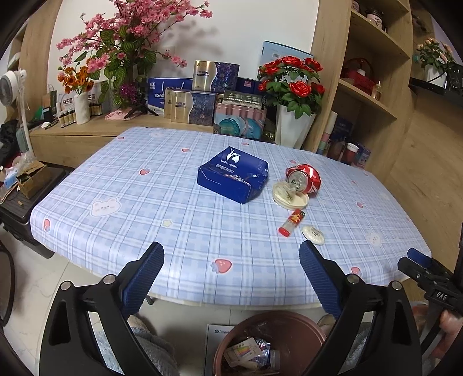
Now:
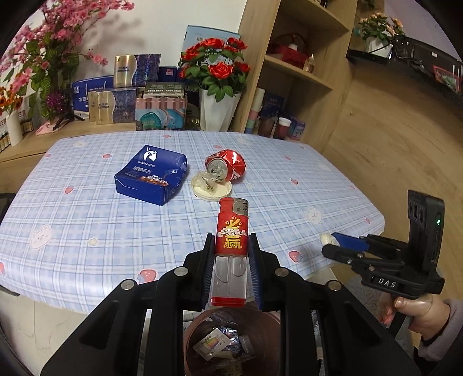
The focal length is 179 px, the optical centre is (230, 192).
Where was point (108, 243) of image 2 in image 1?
[183, 227]
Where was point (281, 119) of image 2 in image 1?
[349, 144]
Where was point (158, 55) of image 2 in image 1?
[237, 66]
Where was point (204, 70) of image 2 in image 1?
[284, 86]
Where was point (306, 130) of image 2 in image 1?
[370, 158]
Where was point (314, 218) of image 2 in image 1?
[375, 241]
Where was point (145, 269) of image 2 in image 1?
[220, 259]
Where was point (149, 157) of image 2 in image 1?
[232, 158]
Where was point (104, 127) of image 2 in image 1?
[180, 125]
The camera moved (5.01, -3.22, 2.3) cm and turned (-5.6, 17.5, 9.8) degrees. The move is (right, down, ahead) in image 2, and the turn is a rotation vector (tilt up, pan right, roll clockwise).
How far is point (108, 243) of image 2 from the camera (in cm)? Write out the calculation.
Same point in image 1: (183, 227)
Lens distortion: too large to triangulate
Depth ≈ 23.5 cm
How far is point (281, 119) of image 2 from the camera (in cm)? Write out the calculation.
Same point in image 1: (349, 144)
Lens distortion: too large to triangulate
Depth ≈ 80.2 cm
